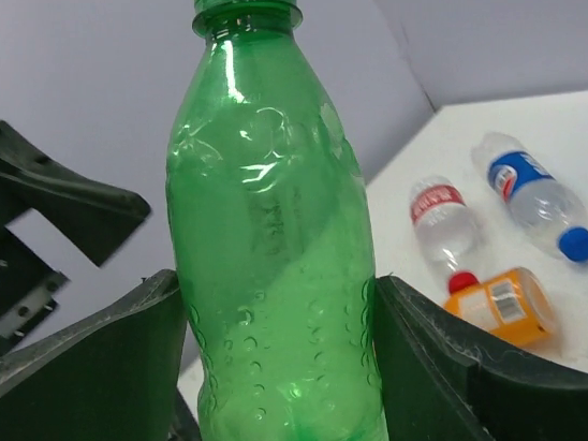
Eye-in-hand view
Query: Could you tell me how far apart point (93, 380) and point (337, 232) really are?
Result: approx. 0.067 m
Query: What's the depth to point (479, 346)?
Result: approx. 0.087 m
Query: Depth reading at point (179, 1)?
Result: approx. 0.693 m
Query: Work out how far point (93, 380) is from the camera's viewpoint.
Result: approx. 0.077 m
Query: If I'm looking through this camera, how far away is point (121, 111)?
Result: approx. 0.675 m
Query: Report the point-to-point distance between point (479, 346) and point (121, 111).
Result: approx. 0.678 m
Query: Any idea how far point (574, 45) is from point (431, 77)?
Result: approx. 0.276 m
